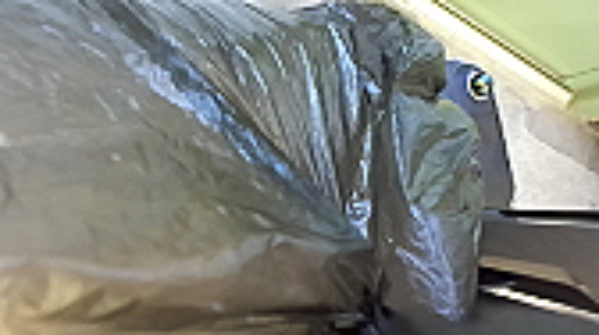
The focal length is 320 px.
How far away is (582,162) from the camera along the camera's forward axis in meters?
1.10

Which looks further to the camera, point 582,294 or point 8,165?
point 582,294

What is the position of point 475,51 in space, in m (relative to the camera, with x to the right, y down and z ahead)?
(0.537, -0.354, 0.983)

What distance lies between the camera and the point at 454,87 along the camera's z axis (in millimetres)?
556

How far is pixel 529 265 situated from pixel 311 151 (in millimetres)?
125

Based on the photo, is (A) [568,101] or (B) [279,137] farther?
(A) [568,101]

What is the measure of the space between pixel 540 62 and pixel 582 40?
0.417 ft

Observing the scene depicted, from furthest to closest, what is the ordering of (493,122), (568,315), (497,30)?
1. (497,30)
2. (493,122)
3. (568,315)

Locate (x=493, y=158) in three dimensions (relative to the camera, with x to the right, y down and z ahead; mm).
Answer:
(336, -16, 559)

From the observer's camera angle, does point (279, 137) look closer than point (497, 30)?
Yes

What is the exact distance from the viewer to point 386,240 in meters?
0.14

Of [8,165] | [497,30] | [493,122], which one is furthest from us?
[497,30]

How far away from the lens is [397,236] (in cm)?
13.4

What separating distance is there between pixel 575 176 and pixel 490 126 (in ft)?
2.59

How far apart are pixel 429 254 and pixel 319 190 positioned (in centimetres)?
5.4

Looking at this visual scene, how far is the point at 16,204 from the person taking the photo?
11.4 centimetres

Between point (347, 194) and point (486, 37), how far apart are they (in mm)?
1136

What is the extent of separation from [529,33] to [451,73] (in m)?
0.81

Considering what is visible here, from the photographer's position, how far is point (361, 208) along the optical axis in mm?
137

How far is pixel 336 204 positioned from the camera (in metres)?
0.14

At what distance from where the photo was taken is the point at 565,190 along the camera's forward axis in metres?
1.06

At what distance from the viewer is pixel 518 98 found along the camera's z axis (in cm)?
105.4

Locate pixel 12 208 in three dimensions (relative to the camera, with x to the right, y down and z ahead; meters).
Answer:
(-0.101, 0.014, 0.113)
